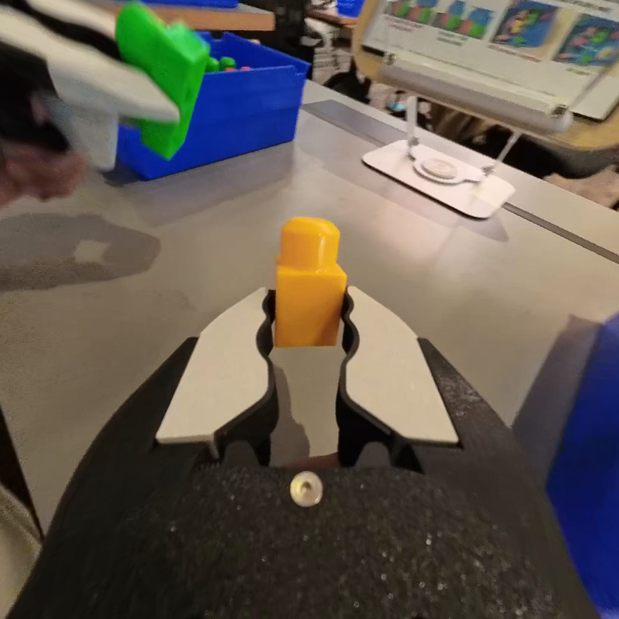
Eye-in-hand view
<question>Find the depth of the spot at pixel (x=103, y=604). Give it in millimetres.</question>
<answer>37mm</answer>
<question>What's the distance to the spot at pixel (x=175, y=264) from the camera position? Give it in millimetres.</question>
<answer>254mm</answer>
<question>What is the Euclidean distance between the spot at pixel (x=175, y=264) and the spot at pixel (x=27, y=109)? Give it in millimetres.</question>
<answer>133mm</answer>
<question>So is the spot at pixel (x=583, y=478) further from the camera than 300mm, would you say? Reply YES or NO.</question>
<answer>NO</answer>
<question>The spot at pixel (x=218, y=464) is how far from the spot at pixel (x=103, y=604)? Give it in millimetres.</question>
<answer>30mm</answer>
